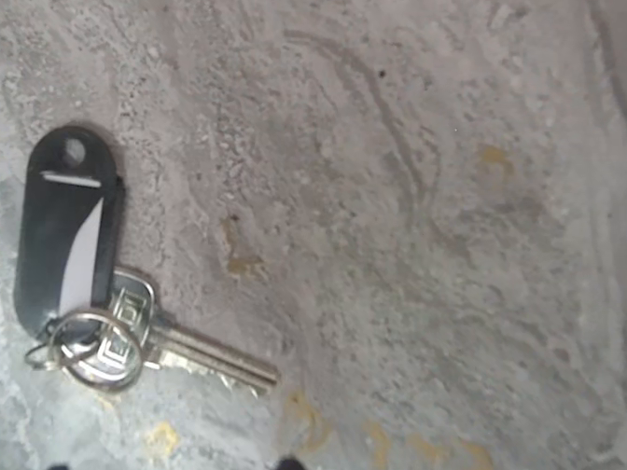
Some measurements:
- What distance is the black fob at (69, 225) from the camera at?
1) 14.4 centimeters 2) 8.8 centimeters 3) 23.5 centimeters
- 1
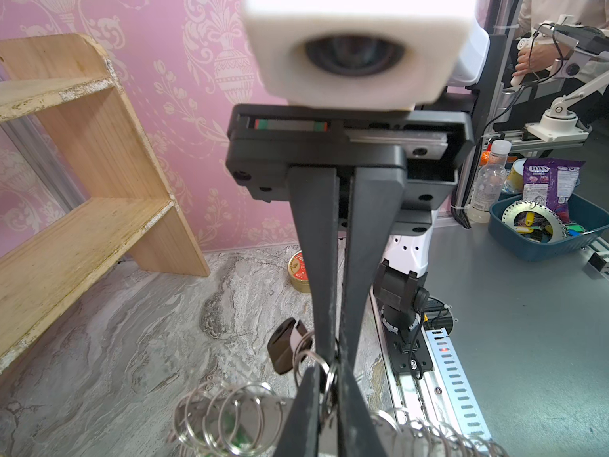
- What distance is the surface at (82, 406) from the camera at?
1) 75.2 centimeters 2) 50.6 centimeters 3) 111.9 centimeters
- 2
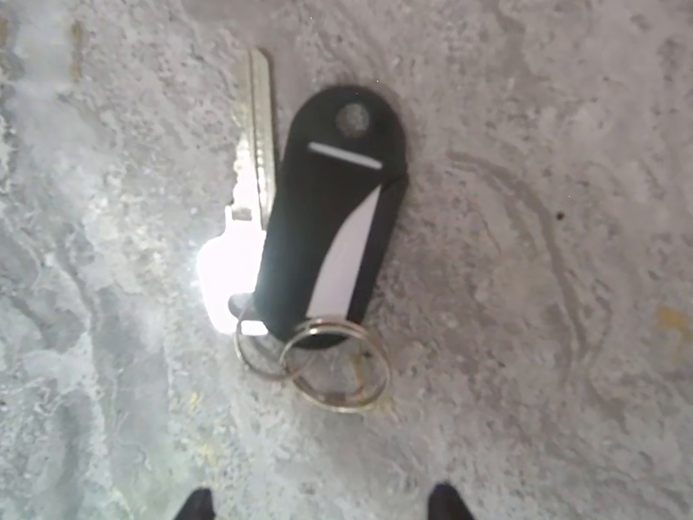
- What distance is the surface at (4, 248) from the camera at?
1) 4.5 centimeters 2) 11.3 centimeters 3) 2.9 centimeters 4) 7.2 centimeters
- 2
